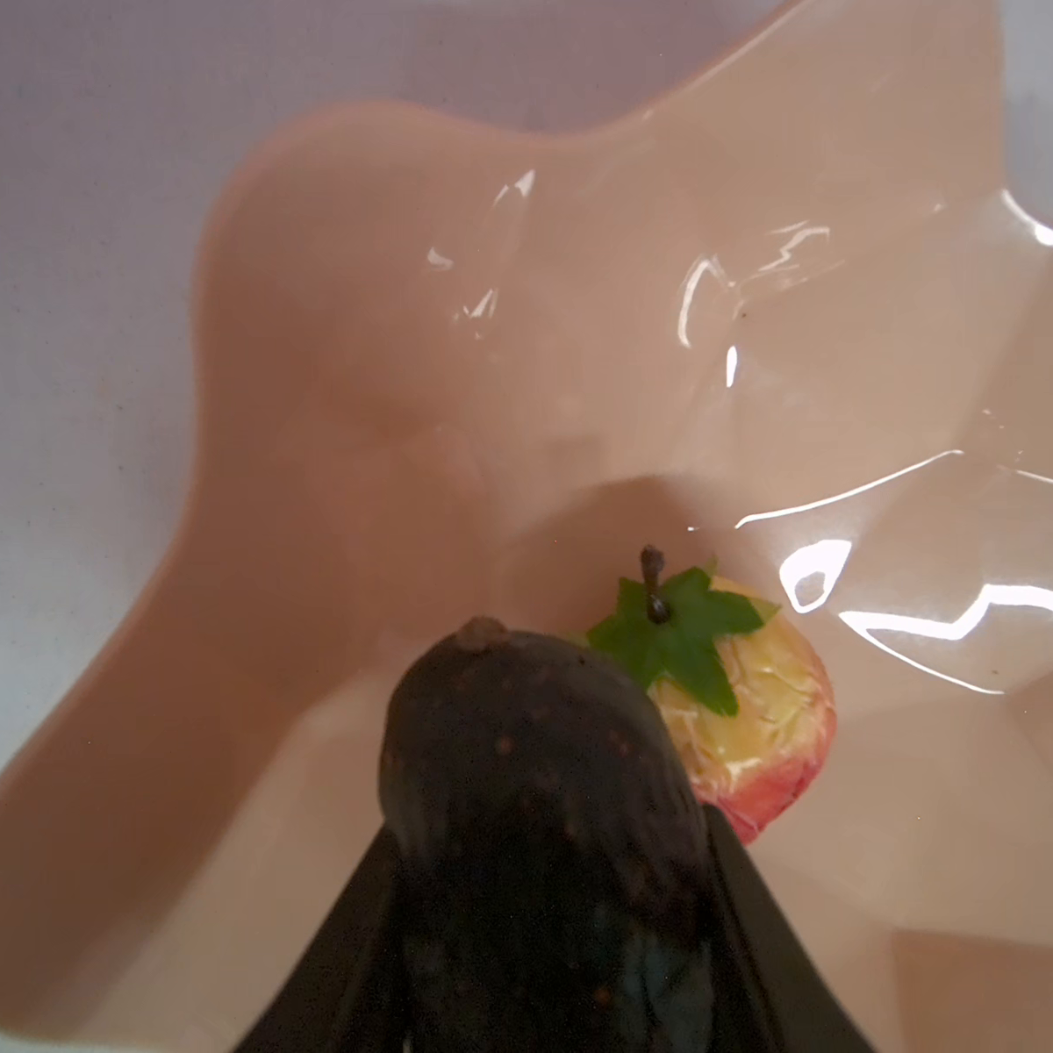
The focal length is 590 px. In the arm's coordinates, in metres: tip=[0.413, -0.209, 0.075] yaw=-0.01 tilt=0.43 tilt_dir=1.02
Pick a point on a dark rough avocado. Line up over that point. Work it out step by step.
Dark rough avocado: at (543, 901)
Spot straight below the gripper: (472, 700)
Offset right in the image ~ -0.005 m (measured in the arm's xy plane; from this camera angle, the point appears right of the landing spot)
Offset up in the image ~ 0.016 m (measured in the arm's xy plane; from this camera angle, the point appears below the landing spot)
Image right, in the arm's axes = (cos(yaw), sin(yaw)) = (cos(-0.01), sin(-0.01)) = (1.000, -0.010)
Image up, in the arm's axes = (-sin(yaw), cos(yaw)) = (0.010, 1.000)
Move = offset right * image right + offset up * image up = -0.005 * (1.000, -0.010) + 0.016 * (0.010, 1.000) = (-0.005, 0.016) m
Target = tip + move = (0.413, -0.209) + (-0.005, 0.016) = (0.408, -0.193) m
Length of the move = sqrt((-0.005)**2 + 0.016**2) = 0.017 m
Lined up before moving (within 0.02 m)? 0.017 < 0.02, so yes
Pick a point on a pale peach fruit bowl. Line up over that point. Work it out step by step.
Pale peach fruit bowl: at (725, 326)
Spot straight below the gripper: (472, 700)
Offset right in the image ~ 0.048 m
Offset up in the image ~ 0.085 m
Image right, in the arm's axes = (cos(yaw), sin(yaw)) = (cos(-0.01), sin(-0.01)) = (1.000, -0.010)
Image up, in the arm's axes = (-sin(yaw), cos(yaw)) = (0.010, 1.000)
Move = offset right * image right + offset up * image up = 0.048 * (1.000, -0.010) + 0.085 * (0.010, 1.000) = (0.049, 0.085) m
Target = tip + move = (0.413, -0.209) + (0.049, 0.085) = (0.462, -0.124) m
Length of the move = sqrt(0.049**2 + 0.085**2) = 0.098 m
Lined up before moving (within 0.02 m)? 0.098 >= 0.02, so no
